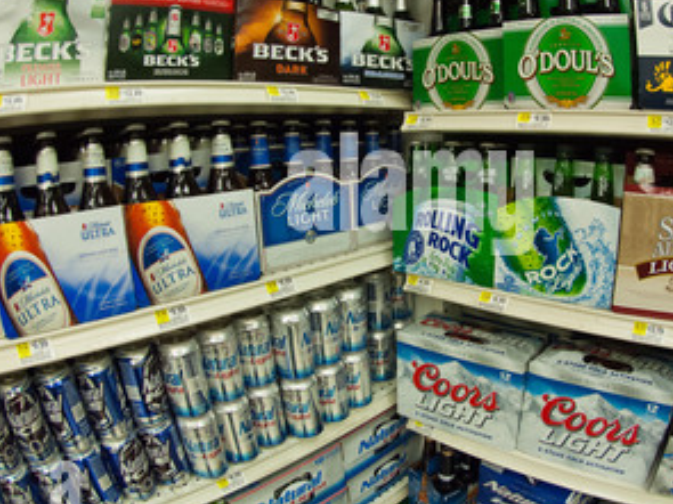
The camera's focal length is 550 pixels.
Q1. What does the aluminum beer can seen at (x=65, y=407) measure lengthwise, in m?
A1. around 0.120 m

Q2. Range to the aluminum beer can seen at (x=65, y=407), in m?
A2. Roughly 0.730 m.

